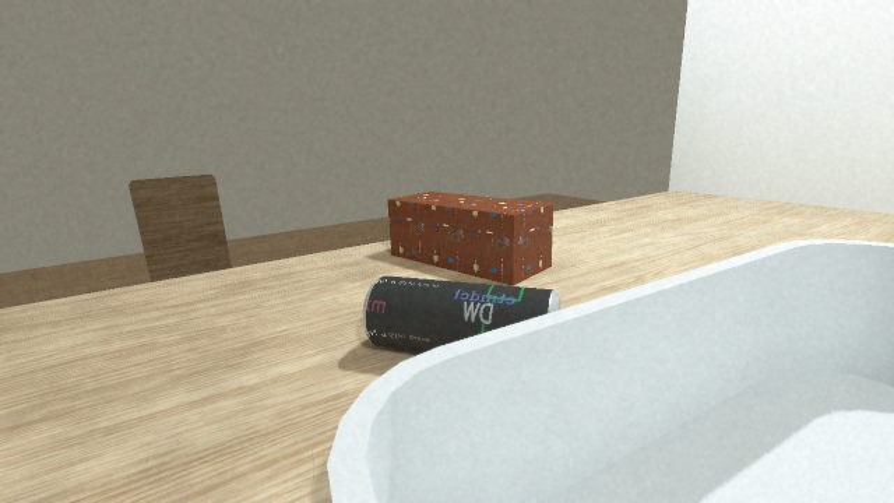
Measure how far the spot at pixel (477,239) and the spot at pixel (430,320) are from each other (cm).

about 18.8 centimeters

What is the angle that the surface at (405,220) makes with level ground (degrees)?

about 90°

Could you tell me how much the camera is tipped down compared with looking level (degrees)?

about 16°

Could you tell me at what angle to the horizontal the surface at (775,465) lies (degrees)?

about 0°

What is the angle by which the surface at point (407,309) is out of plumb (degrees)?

about 32°

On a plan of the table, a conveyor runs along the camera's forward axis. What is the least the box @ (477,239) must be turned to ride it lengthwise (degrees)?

about 47°

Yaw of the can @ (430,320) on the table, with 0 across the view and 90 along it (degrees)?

about 19°

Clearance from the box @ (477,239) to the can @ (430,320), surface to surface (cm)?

about 11.7 centimeters

